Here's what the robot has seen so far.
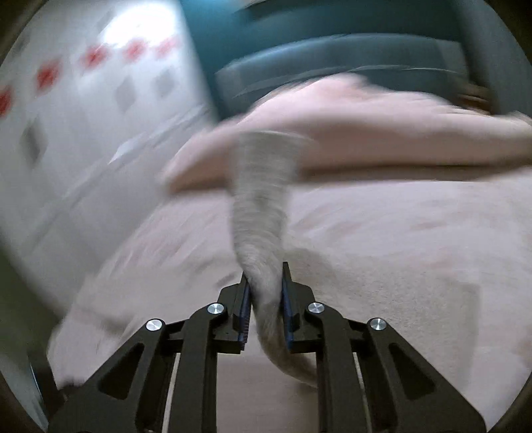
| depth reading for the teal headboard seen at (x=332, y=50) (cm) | 102.9 |
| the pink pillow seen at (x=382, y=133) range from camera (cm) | 44.5 |
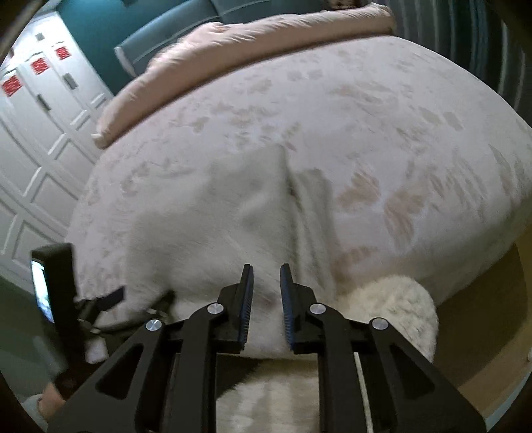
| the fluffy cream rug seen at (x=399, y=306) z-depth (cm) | 14.6 |
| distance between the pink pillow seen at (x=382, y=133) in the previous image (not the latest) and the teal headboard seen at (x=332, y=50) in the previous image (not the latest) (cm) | 115.0 |
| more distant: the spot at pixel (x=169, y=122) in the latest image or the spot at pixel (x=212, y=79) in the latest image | spot at pixel (x=212, y=79) in the latest image |
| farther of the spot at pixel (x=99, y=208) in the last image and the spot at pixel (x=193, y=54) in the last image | spot at pixel (x=193, y=54) in the last image |
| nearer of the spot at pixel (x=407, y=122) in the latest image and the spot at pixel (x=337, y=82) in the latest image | spot at pixel (x=407, y=122) in the latest image |
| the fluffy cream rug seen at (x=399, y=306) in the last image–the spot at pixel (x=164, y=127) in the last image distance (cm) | 74.0 |
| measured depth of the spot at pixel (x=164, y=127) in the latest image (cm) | 57.8 |
